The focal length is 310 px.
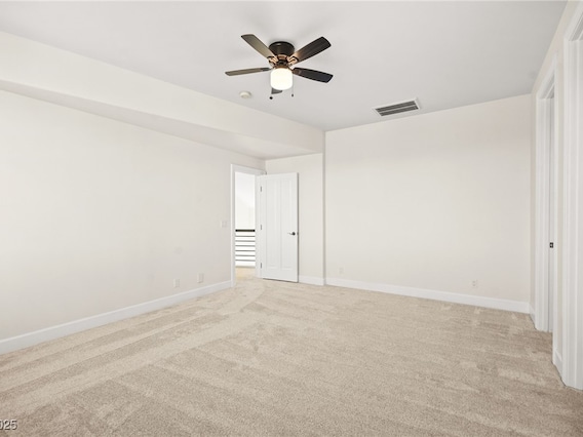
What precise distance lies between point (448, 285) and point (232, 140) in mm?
3939

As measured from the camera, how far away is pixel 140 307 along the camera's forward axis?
13.2 ft

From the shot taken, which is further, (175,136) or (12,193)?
(175,136)

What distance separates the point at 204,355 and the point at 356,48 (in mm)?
3201

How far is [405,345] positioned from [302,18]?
3113mm

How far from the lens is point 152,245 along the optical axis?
4.23 m

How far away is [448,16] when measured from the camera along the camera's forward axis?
8.03 ft

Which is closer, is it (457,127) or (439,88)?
(439,88)

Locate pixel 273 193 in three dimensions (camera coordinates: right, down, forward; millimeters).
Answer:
(-366, -513, 6261)

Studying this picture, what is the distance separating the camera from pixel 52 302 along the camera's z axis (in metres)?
3.24

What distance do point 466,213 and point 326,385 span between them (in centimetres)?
343

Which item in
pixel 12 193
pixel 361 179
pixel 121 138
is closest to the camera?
pixel 12 193

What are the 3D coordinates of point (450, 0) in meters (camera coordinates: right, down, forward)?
(1.16, -1.60, 2.26)

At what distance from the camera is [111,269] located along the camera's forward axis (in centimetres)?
376

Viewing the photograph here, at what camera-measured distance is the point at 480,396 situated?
2.21 metres

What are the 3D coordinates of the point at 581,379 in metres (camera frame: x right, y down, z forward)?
(2.10, 1.16, 2.25)

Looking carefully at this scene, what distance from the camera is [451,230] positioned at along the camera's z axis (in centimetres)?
463

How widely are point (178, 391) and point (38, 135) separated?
2.89 meters

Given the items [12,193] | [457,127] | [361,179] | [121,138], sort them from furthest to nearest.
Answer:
[361,179], [457,127], [121,138], [12,193]

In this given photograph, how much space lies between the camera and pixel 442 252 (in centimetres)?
470

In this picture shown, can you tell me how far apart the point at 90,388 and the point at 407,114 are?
5.11 metres

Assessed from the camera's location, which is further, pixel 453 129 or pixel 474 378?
pixel 453 129

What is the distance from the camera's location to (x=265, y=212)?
20.9 ft
